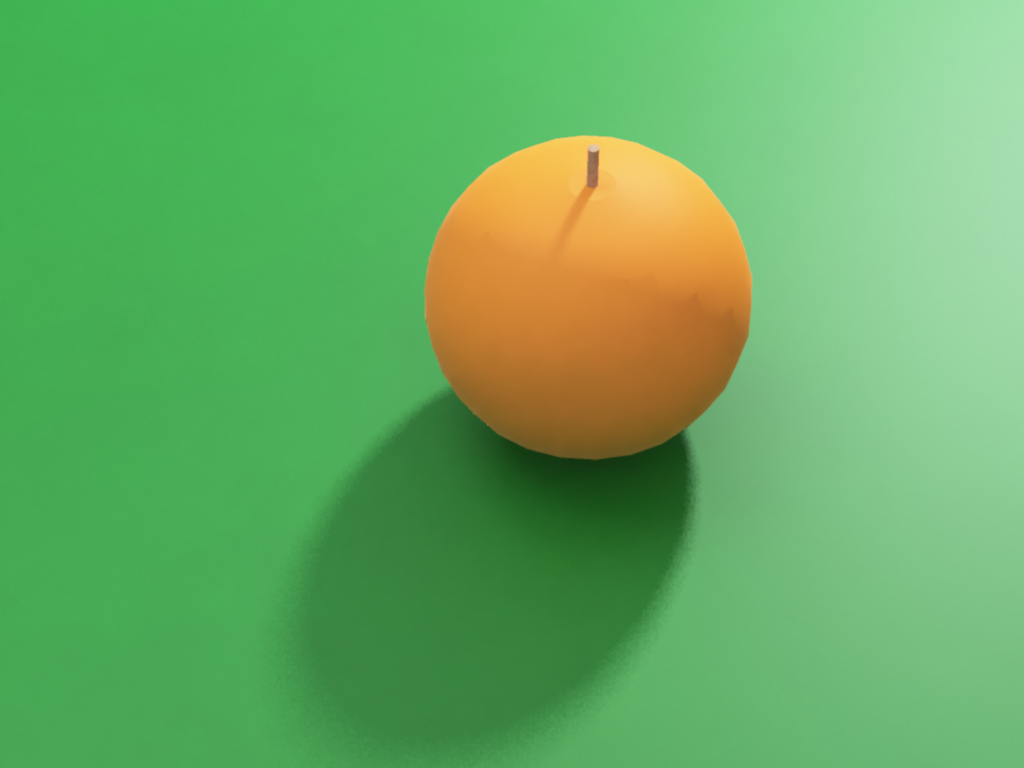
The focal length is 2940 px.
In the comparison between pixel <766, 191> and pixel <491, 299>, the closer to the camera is pixel <491, 299>.
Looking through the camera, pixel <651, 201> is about 63.0 centimetres away.
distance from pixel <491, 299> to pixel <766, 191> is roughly 12.9 centimetres
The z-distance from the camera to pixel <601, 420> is 63.0 centimetres.
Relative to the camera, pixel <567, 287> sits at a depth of 61.9 centimetres.
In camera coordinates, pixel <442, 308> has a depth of 63.8 centimetres.
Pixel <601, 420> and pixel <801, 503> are 5.6 centimetres apart.
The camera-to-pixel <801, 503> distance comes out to 65.7 centimetres.
